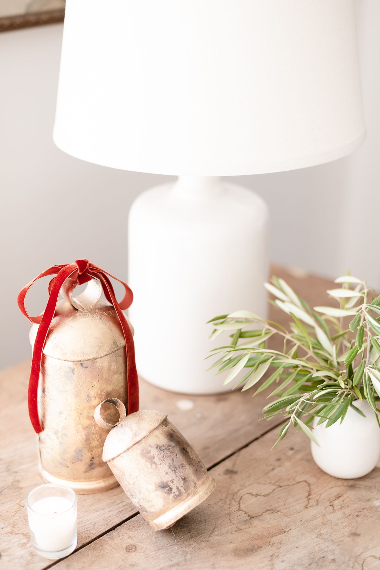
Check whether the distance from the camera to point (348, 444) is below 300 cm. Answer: yes
